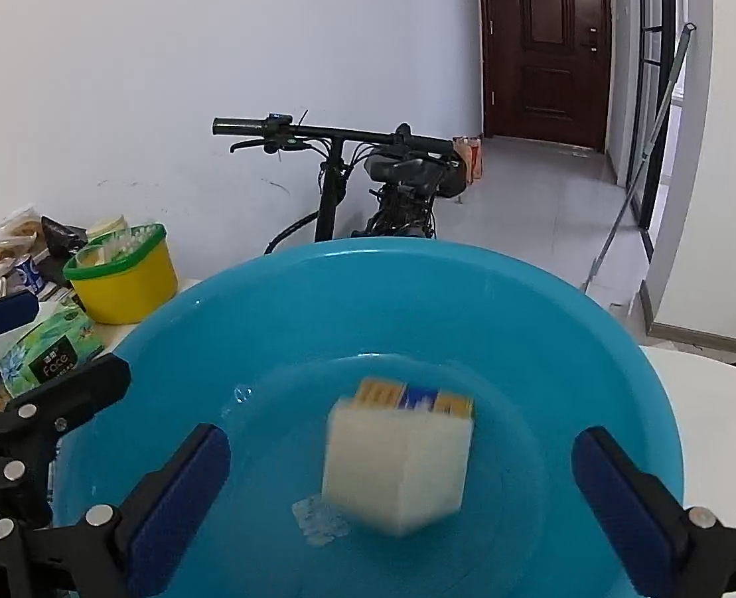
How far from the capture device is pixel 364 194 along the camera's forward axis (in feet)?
5.684

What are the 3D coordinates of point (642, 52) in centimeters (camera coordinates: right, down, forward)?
(178.6, -168.2, 189.4)

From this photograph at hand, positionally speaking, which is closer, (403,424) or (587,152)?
(403,424)

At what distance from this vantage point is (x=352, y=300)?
1.115ft

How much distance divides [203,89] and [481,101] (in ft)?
10.643

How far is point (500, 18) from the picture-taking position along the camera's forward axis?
9.600ft

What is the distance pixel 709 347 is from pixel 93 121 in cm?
204.9

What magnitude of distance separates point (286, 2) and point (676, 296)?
166.1 cm

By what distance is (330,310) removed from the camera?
13.40 inches

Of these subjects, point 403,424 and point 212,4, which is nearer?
point 403,424

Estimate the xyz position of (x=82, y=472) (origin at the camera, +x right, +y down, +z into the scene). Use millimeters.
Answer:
(-159, 93, 169)

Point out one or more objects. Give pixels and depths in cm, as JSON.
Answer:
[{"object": "white box", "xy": [397, 473], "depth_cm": 18.5}, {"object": "big blue basin", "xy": [292, 291], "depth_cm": 33.1}, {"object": "small orange-and-blue pack", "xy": [413, 397], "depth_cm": 22.4}]

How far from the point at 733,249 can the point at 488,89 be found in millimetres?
3028

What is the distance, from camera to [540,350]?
26.0 centimetres

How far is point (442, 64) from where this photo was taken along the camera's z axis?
233.1cm

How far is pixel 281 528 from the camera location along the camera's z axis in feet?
0.768

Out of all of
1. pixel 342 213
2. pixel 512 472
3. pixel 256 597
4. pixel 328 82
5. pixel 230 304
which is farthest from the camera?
pixel 342 213

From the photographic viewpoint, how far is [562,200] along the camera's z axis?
8.099 ft
